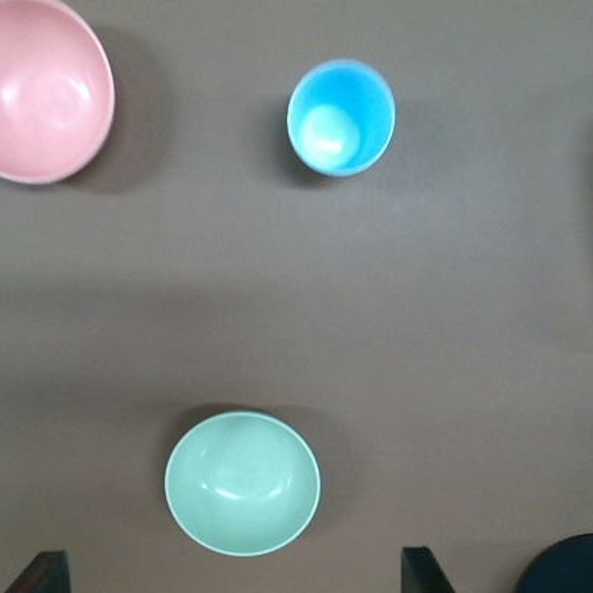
The sideways and vertical offset from the gripper's axis to the blue bowl at pixel (340, 111) is 7 cm to the right and 22 cm up.
The Euclidean distance from the gripper fingertips to the mint-green bowl at pixel (244, 472) is 38 cm.
Along the gripper's pointing direction, the blue bowl at pixel (340, 111) lies ahead of the fingertips by 33 cm.
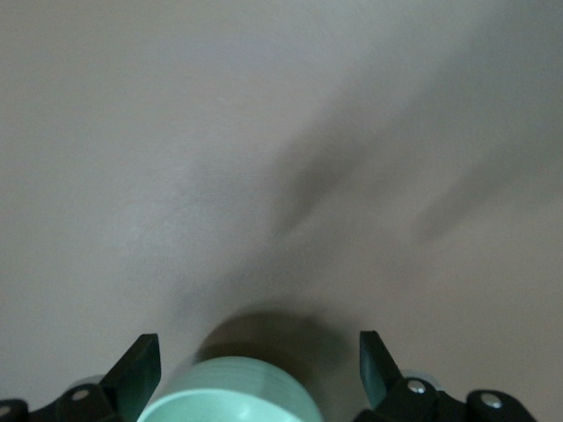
The sideways and vertical offset from the gripper's axis to the mint-green bowl at pixel (233, 389) is 2 cm to the left and 5 cm down.
Along the gripper's pointing direction, the mint-green bowl at pixel (233, 389) lies ahead of the fingertips by 3 cm.
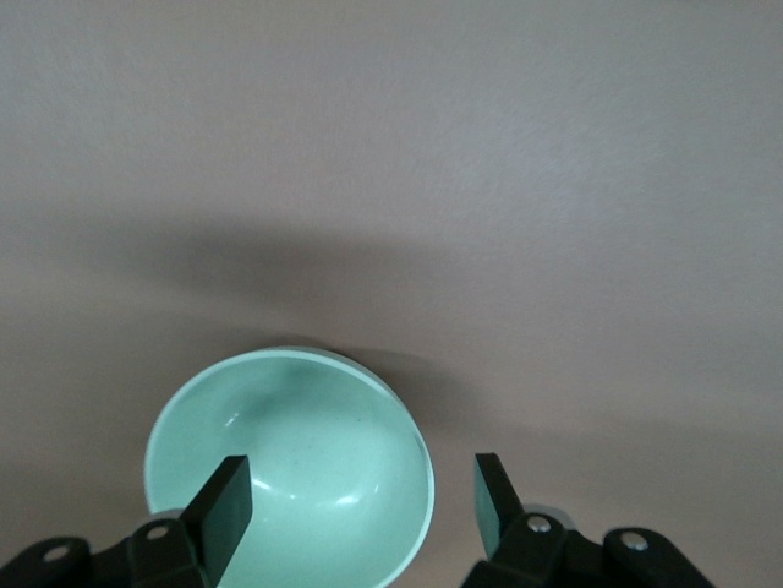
Along the gripper's pointing direction, the mint-green bowl at pixel (340, 466) lies ahead of the fingertips by 9 cm.
